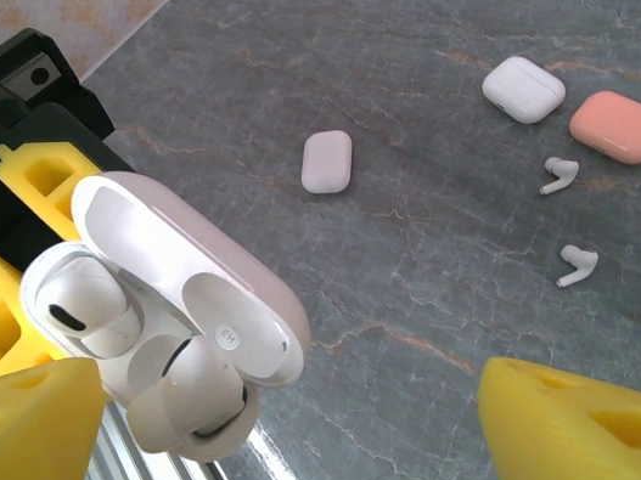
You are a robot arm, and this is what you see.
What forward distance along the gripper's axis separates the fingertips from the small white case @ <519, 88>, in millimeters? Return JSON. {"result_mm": 316}
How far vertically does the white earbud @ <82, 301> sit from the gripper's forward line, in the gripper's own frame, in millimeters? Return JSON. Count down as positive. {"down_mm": -13}
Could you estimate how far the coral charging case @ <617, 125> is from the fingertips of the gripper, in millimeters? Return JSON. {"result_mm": 359}
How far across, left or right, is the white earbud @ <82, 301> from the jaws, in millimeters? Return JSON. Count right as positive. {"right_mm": -41}
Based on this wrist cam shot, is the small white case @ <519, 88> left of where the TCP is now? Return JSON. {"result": false}
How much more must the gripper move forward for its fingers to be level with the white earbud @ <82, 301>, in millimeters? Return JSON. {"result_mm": 7}
